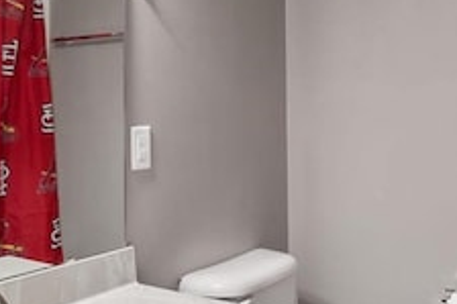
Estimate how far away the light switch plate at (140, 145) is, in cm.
165.3
